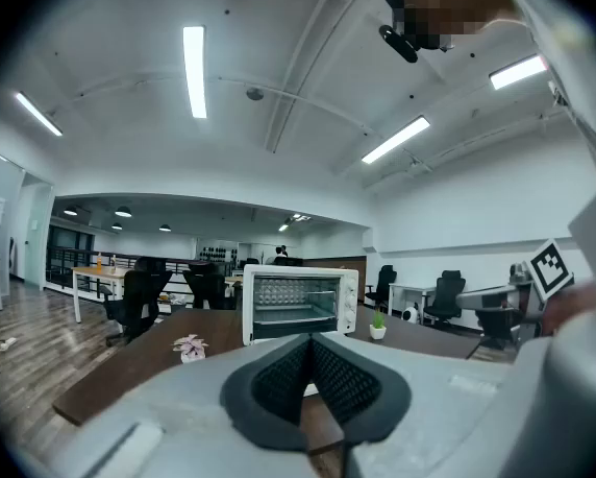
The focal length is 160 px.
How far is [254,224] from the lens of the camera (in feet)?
13.522

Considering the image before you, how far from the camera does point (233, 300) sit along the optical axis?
2.088 m

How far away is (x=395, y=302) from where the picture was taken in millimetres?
2757

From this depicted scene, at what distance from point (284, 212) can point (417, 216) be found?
253.2 cm

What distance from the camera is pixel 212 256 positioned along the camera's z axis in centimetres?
369.5

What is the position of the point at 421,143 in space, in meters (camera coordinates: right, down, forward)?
(1.948, -1.560, 1.916)

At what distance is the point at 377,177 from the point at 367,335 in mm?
3356

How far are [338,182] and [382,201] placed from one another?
1.141 meters

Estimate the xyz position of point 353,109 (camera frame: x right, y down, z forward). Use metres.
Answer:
(0.747, -1.799, 1.764)

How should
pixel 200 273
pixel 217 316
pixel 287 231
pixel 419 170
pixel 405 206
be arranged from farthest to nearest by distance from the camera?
pixel 287 231
pixel 405 206
pixel 419 170
pixel 200 273
pixel 217 316

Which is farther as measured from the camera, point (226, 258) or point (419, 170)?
point (226, 258)

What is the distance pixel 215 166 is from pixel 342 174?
2470mm

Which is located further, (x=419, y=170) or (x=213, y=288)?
(x=419, y=170)

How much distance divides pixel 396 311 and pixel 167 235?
5.662m

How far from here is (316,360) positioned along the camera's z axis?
3.44 inches

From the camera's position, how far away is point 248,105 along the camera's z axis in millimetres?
1967

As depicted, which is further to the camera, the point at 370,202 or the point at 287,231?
the point at 287,231

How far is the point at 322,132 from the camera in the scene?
7.763 ft

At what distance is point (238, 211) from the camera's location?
13.167ft

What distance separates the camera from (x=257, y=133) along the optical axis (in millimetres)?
2526

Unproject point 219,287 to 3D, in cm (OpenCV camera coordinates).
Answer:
(-96.3, 58.2, 175.4)

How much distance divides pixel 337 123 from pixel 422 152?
1.534 m

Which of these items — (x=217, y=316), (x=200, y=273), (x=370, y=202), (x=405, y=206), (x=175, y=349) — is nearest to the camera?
(x=175, y=349)
